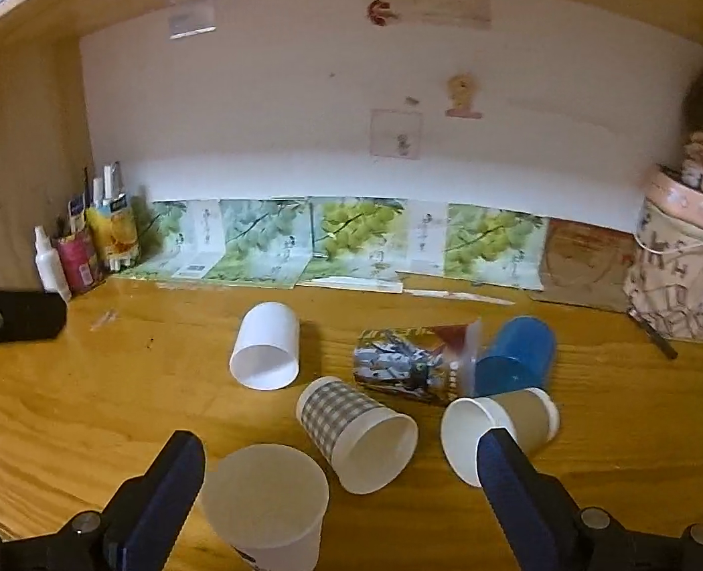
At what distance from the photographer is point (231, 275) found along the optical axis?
625mm

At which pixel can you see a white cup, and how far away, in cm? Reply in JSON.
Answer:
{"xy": [266, 346], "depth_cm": 38.4}

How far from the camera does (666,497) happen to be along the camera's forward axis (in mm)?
254

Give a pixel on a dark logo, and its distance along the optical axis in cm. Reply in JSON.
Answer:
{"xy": [248, 557], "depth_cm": 19.3}

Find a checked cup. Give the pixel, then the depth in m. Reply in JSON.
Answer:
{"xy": [357, 432], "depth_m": 0.270}

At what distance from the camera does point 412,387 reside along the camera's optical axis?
0.35 m

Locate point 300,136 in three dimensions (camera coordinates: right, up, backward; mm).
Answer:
(-74, 224, -585)

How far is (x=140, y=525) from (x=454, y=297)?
0.53 metres

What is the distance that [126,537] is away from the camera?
6.1cm

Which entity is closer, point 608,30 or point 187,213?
point 608,30

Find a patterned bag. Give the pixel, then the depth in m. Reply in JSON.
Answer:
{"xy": [690, 273], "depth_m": 0.418}

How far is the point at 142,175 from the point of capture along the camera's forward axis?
0.65 m

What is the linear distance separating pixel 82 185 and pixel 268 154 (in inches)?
14.26

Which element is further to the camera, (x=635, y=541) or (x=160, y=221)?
(x=160, y=221)

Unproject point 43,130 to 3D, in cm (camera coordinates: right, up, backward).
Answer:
(-50.3, 27.1, -50.7)

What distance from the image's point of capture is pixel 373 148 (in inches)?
22.76

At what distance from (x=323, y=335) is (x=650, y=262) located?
477 mm

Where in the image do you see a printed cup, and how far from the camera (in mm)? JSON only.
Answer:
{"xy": [406, 363], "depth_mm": 353}

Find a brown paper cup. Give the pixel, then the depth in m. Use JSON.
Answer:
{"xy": [527, 416], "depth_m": 0.290}

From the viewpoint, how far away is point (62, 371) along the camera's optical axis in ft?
1.36

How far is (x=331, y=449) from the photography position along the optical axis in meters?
0.28

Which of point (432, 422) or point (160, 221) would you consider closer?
point (432, 422)

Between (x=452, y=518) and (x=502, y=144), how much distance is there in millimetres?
484
